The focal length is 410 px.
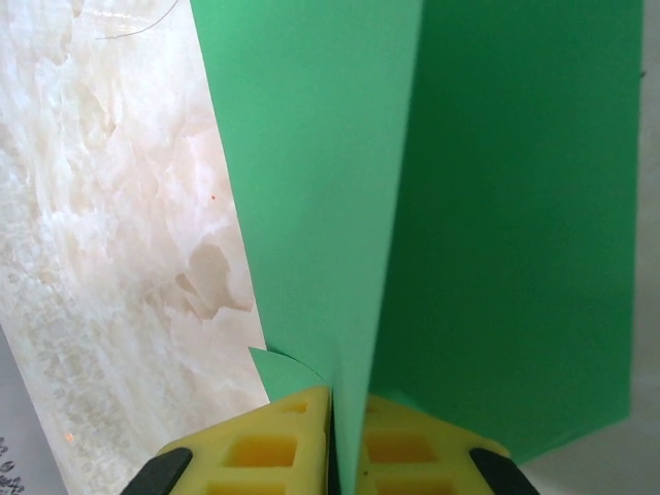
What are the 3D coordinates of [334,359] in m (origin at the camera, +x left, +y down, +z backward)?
(-0.001, 0.030, -0.112)

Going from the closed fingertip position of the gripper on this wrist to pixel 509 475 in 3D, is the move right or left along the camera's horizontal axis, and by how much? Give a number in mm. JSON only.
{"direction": "right", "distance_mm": 24}

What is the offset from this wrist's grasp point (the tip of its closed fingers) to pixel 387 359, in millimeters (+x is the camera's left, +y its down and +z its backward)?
(-13, -10, -4)

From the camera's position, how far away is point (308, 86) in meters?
0.09

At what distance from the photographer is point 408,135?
7.9 centimetres

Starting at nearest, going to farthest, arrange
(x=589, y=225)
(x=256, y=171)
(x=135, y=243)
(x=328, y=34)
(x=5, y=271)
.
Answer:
(x=589, y=225) → (x=328, y=34) → (x=256, y=171) → (x=135, y=243) → (x=5, y=271)

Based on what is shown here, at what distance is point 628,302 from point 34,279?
14.87 inches

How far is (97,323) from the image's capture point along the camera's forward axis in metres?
0.24

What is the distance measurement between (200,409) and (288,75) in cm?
15.0

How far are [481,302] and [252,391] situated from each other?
0.324ft

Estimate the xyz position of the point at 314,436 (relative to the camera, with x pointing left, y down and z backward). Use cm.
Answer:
(0.3, 3.0, -6.7)

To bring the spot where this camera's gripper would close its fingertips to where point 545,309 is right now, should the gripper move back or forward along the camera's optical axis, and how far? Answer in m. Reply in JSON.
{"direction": "back", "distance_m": 0.021}

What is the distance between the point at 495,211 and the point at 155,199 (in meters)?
0.13

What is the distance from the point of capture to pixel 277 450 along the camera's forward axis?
0.232ft

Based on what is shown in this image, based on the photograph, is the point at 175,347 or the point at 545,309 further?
the point at 175,347

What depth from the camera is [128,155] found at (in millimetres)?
159

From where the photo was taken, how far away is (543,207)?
0.223 feet

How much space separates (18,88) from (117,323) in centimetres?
14.0

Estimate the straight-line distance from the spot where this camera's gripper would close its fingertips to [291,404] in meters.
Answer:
0.02

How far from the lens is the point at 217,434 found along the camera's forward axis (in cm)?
6.8

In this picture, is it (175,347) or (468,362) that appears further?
(175,347)

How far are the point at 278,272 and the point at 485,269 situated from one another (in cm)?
6.1

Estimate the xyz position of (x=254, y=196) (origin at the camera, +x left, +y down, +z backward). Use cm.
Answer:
(2.2, -1.6, -11.6)

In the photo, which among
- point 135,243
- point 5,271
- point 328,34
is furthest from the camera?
point 5,271

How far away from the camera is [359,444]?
64mm

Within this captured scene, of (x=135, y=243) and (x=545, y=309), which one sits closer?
(x=545, y=309)

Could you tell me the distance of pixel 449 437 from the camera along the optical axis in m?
0.07
